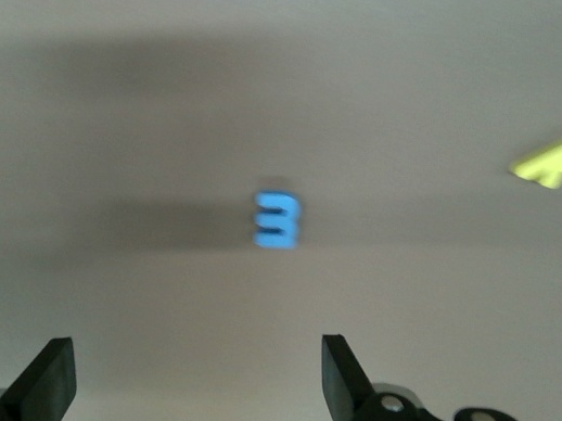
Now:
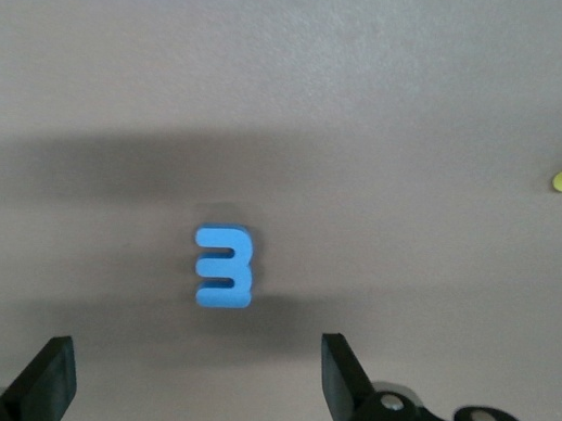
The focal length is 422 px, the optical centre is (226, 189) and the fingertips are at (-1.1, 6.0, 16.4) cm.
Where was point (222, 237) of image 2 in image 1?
[275, 200]
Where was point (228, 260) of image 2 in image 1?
[279, 217]
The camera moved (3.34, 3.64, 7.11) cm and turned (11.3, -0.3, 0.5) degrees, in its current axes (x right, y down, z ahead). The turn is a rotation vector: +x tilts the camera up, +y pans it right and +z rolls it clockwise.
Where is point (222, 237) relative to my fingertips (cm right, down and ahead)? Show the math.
In image 1: (275, 200)
Lens distortion: small
With the camera's turn undone = (275, 200) rotated by (-11.3, 0.3, -0.5) degrees = (279, 284)
Parallax in x = 279 − 222 = 57 px
Pixels from centre = 279 − 226 = 53 px
Depth = (focal length × move right − pixels from centre × move ahead) / parallax = (422 × 3.34 − 53 × 7.11) / 57 = (1409.48 − 376.83) / 57 = 1032.65 / 57 = 18.1 cm
Right of the camera = (x − centre x) × depth / focal length = (222 − 226) × 18.1 / 422 = -0.2 cm
Down from the camera = (y − centre y) × depth / focal length = (237 − 189) × 18.1 / 422 = 2.1 cm
From the fingertips = (right, down, depth) − fingertips = (-0.2, 2.1, 18.1) − (-1.1, 6.0, 16.4) = (0.9, -3.9, 1.7) cm
Would the fingertips close on that exact spot? no
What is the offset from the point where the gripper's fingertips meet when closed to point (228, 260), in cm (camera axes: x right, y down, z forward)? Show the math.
In image 1: (279, 217)
Lens distortion: small
With the camera's turn undone = (279, 217) rotated by (-11.3, 0.3, -0.5) degrees = (284, 302)
Parallax in x = 284 − 228 = 56 px
Pixels from centre = 284 − 226 = 58 px
Depth = (focal length × move right − pixels from centre × move ahead) / parallax = (422 × 3.34 − 58 × 7.11) / 56 = (1409.48 − 412.38) / 56 = 997.1 / 56 = 17.8 cm
Right of the camera = (x − centre x) × depth / focal length = (228 − 226) × 17.8 / 422 = 0.1 cm
Down from the camera = (y − centre y) × depth / focal length = (260 − 189) × 17.8 / 422 = 3.0 cm
From the fingertips = (right, down, depth) − fingertips = (0.1, 3.0, 17.8) − (-1.1, 6.0, 16.4) = (1.2, -3.0, 1.4) cm
Would the fingertips close on that exact spot? no
